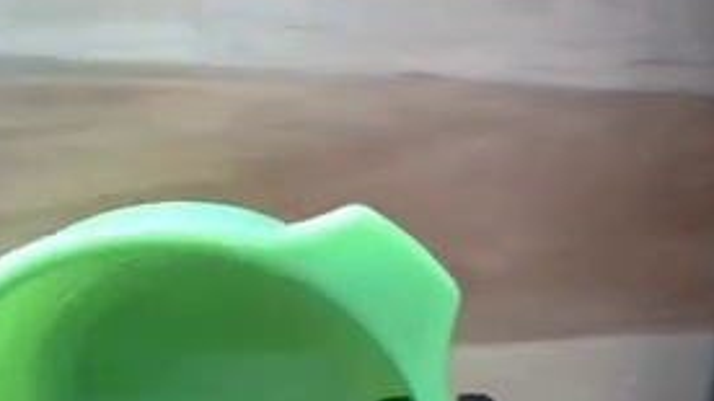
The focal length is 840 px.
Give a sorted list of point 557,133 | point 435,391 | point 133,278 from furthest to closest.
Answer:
point 557,133, point 133,278, point 435,391

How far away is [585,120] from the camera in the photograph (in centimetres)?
14.7

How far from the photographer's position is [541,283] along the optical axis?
0.495 feet

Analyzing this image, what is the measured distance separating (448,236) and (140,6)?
0.199ft

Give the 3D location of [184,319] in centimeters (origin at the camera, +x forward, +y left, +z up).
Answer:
(12.2, 2.5, -1.8)

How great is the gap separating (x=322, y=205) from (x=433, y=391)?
0.149 feet

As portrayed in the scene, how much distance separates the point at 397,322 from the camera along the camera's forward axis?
98 millimetres

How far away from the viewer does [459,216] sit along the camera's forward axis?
0.142 m

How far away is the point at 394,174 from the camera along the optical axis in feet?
0.449

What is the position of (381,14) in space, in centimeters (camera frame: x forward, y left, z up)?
(13.1, -0.4, 2.8)

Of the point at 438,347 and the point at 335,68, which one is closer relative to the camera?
the point at 438,347

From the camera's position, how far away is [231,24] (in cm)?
12.4

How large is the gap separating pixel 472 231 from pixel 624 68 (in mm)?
39

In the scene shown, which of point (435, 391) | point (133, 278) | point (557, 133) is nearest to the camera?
point (435, 391)

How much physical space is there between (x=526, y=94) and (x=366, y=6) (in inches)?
1.25

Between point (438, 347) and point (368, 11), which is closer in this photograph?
point (438, 347)

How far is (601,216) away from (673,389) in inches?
1.71

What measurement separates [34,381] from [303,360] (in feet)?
0.125

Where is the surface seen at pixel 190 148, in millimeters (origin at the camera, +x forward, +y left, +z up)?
(125, 24, 7)

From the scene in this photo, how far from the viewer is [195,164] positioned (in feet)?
0.412

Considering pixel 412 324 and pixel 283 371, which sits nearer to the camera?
pixel 412 324

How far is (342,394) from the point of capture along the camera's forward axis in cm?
12.3

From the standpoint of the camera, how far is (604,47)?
14.5 cm
